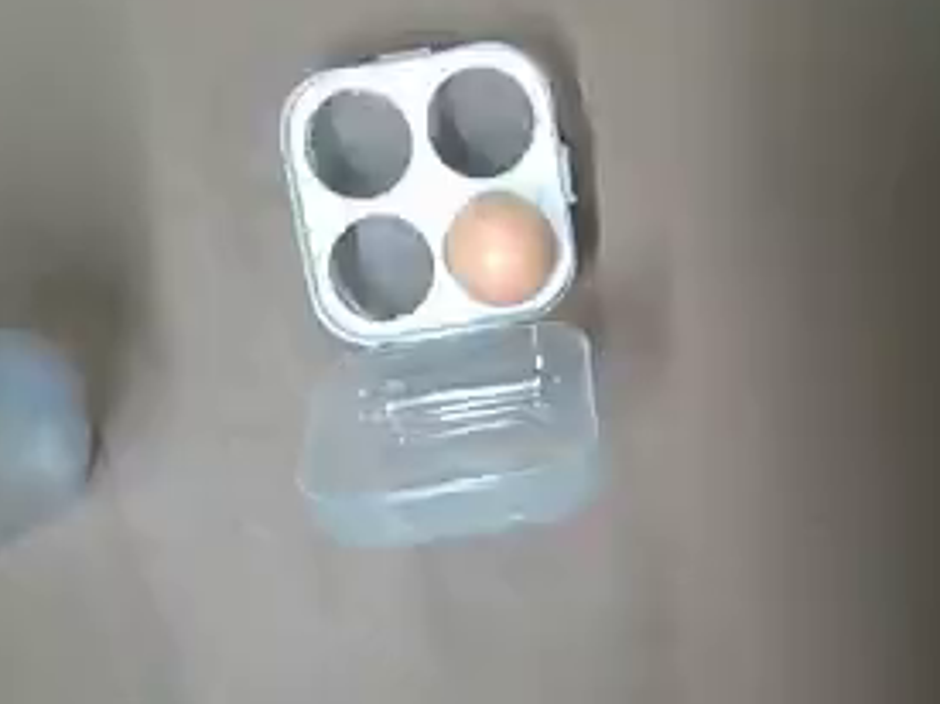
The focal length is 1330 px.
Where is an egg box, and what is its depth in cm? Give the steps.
Pixel: (459, 422)
Opposite edges: (312, 306), (571, 280)
Apparent span = √((571 − 312)² + (306 − 280)²) = 260 px
Physical span ≈ 10.1 cm
Distance = focal length × physical span ÷ apparent span = 1330 × 10.1 ÷ 260 = 51.7 cm
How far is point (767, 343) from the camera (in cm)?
53.8
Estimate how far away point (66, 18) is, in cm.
51.8
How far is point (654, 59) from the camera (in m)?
0.513
